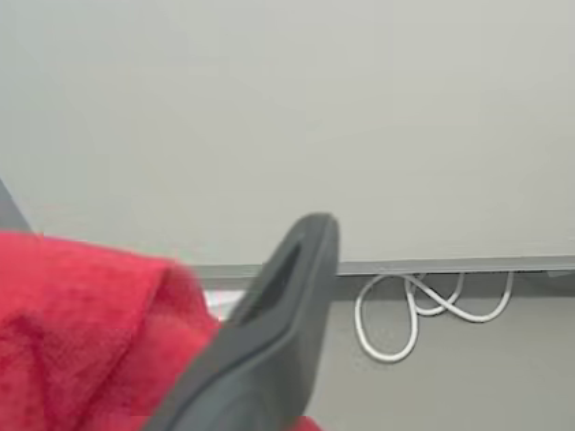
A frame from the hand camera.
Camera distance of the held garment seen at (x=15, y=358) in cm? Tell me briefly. 20.3 cm, roughly.
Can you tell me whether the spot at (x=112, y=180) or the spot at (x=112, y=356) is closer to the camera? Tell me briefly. The spot at (x=112, y=356) is nearer the lens.
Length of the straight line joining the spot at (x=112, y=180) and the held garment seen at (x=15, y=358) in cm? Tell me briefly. I get 68.1 cm.
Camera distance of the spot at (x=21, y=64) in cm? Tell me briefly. About 80.7 cm.
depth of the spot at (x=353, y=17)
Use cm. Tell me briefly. 63.7 cm, roughly.
